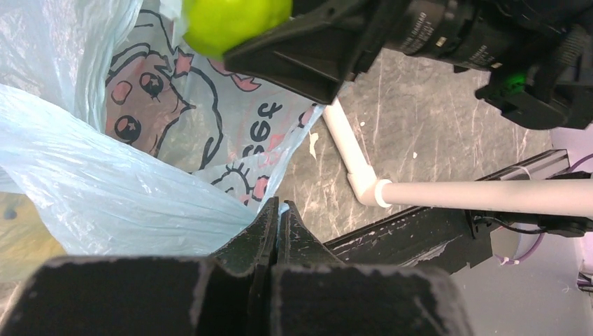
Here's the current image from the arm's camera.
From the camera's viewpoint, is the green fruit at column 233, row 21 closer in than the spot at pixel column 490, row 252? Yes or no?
Yes
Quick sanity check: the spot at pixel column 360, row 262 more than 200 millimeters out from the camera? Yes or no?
Yes
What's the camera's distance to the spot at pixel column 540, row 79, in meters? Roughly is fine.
0.20
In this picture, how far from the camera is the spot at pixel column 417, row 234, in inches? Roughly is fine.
17
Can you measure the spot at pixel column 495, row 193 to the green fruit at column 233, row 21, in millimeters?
231
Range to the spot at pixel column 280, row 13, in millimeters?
190
